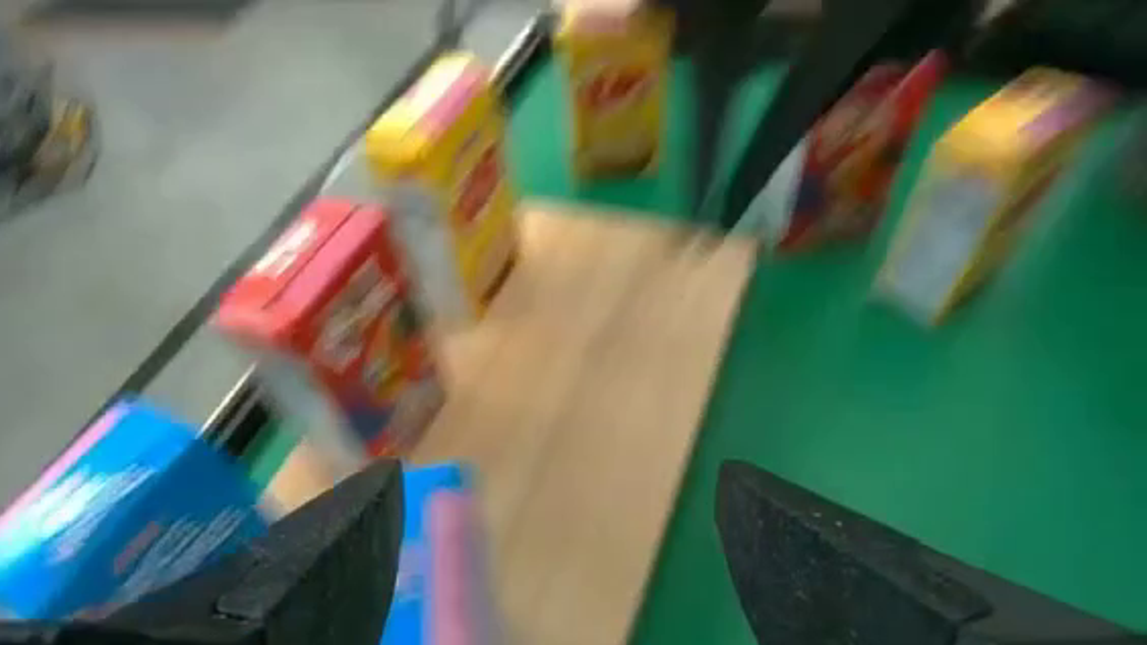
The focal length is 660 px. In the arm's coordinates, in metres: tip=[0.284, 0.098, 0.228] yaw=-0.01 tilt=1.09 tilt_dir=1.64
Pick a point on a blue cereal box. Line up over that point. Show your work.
Blue cereal box: pixel (137, 509)
Going straight down, the gripper lands: below the image
Error right in the image ≈ -0.134 m
Error up in the image ≈ 0.045 m
Image right, in the arm's axes = (cos(yaw), sin(yaw)) = (cos(-0.01), sin(-0.01)) = (1.000, -0.010)
Image up, in the arm's axes = (-sin(yaw), cos(yaw)) = (0.010, 1.000)
Move = error right × image right + error up × image up = -0.134 × (1.000, -0.010) + 0.045 × (0.010, 1.000) = (-0.134, 0.046) m
Goal = tip + move = (0.284, 0.098) + (-0.134, 0.046) = (0.150, 0.144) m
Distance to move = √((-0.134)² + 0.046²) = 0.142 m
Lined up before moving (within 0.02 m)? 0.142 ≥ 0.02, so no
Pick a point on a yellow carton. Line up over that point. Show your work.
Yellow carton: pixel (436, 141)
Going straight down, the gripper lands: below the image
Error right in the image ≈ -0.051 m
Error up in the image ≈ 0.230 m
Image right, in the arm's axes = (cos(yaw), sin(yaw)) = (cos(-0.01), sin(-0.01)) = (1.000, -0.010)
Image up, in the arm's axes = (-sin(yaw), cos(yaw)) = (0.010, 1.000)
Move = error right × image right + error up × image up = -0.051 × (1.000, -0.010) + 0.230 × (0.010, 1.000) = (-0.049, 0.231) m
Goal = tip + move = (0.284, 0.098) + (-0.049, 0.231) = (0.235, 0.329) m
Distance to move = √((-0.049)² + 0.231²) = 0.236 m
Lined up before moving (within 0.02 m)? 0.236 ≥ 0.02, so no
